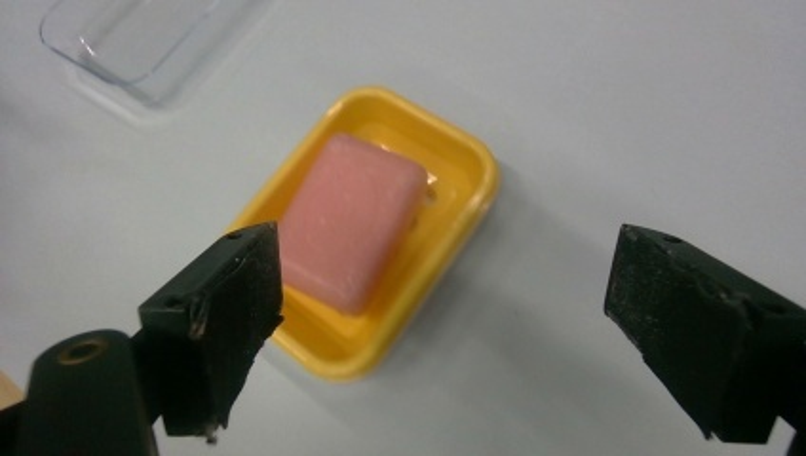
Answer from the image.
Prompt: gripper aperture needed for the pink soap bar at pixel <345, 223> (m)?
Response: 0.053 m

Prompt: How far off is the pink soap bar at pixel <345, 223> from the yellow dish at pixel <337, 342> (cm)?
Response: 5.9 cm

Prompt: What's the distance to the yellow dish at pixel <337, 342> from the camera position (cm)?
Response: 19.7 cm

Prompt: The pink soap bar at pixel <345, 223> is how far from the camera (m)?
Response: 0.184 m

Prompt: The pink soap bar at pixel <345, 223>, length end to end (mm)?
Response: 74 mm

